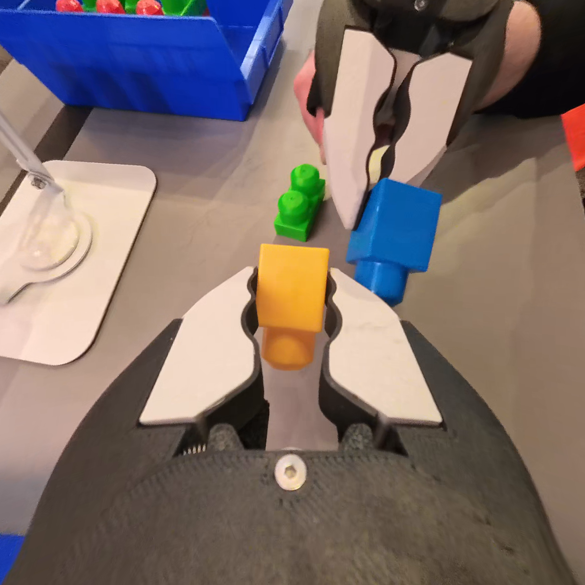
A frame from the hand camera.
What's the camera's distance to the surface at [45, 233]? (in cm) It's about 27.0 cm away.
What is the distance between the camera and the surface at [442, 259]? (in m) About 0.237 m.
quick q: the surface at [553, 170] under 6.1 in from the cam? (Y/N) N.
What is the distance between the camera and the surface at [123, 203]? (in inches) Estimated at 11.3 in.
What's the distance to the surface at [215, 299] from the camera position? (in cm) Looks like 10.2 cm.
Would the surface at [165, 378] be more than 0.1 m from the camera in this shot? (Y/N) N.
